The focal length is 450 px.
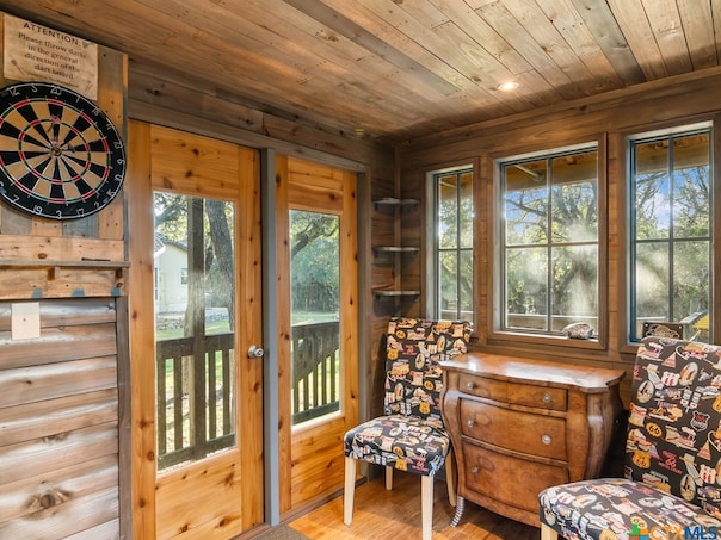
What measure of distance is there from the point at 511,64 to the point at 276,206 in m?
1.40

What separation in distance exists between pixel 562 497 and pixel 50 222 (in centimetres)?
224

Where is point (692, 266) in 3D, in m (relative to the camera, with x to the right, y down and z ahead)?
(1.68, -0.02, 2.31)

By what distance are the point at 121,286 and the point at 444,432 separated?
187cm

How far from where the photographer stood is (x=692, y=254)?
7.58 ft

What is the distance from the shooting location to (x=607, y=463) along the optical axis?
2.24 meters

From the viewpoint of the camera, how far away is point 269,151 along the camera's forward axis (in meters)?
2.49

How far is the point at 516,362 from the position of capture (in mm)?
2580

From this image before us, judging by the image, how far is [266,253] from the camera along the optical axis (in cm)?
249

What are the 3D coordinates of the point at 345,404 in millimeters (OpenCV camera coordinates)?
(-102, 912, 3035)

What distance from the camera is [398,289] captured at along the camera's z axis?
335 centimetres

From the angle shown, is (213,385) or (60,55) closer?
(60,55)

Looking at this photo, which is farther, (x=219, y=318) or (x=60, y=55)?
(x=219, y=318)

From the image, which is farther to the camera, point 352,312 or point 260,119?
point 352,312

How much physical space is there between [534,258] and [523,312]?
0.35 metres

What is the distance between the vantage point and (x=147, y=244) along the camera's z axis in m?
2.04

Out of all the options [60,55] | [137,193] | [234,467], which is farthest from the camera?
[234,467]

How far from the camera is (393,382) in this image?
2972 millimetres

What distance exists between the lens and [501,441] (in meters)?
2.30

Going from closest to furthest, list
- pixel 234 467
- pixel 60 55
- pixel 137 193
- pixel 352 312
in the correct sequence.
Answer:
pixel 60 55
pixel 137 193
pixel 234 467
pixel 352 312

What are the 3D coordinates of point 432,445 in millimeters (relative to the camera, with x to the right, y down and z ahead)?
(388, 944, 2421)

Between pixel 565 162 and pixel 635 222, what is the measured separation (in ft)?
1.74

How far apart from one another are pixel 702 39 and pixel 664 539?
75.9 inches
